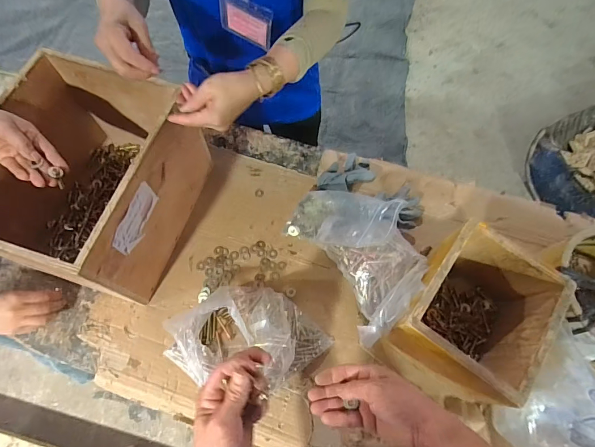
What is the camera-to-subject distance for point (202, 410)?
0.40 metres

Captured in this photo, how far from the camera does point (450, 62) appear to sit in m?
1.80

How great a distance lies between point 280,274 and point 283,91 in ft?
1.59

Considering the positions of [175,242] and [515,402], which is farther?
[175,242]

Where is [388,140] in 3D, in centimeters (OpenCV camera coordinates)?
(43.5, -39.4, 167.5)

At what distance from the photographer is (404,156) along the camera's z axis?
165.9cm

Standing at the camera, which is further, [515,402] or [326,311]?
[326,311]

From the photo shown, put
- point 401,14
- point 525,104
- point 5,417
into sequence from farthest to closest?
point 401,14, point 525,104, point 5,417

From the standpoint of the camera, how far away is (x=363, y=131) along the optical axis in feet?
5.53

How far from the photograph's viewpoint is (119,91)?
0.61 meters

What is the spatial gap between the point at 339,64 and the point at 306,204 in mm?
1364

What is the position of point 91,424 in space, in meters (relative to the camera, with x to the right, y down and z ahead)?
(-0.713, 0.694, 1.213)

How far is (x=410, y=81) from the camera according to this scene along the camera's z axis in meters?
1.77

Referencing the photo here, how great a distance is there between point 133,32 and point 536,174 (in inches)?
62.89

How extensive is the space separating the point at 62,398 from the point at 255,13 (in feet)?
4.61

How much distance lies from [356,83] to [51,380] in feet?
5.97

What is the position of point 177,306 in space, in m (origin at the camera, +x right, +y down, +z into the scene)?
(-0.223, 0.154, 0.653)

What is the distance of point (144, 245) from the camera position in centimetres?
58.1

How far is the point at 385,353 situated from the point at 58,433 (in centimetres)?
123.1

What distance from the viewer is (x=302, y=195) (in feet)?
2.42

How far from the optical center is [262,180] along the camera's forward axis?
75.2cm

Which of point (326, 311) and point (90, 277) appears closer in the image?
point (90, 277)

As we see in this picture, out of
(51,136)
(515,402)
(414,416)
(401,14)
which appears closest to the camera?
(414,416)
